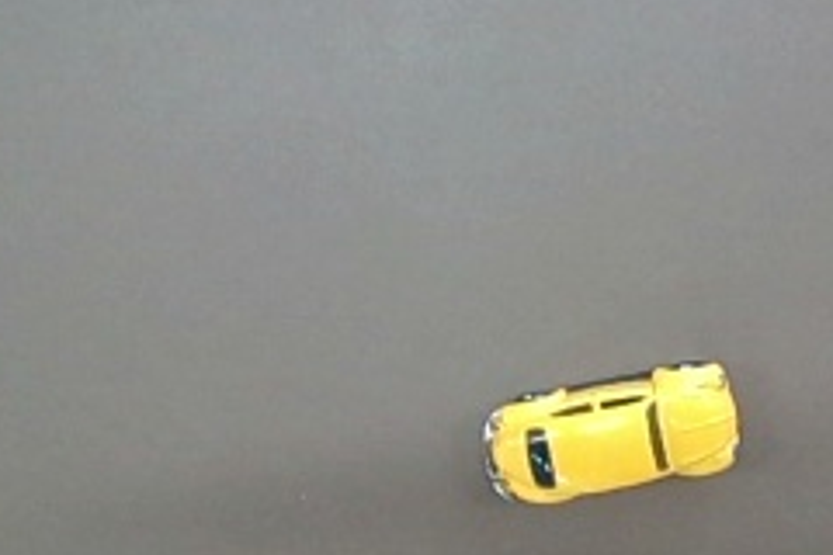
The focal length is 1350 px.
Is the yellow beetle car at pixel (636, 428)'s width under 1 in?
No.
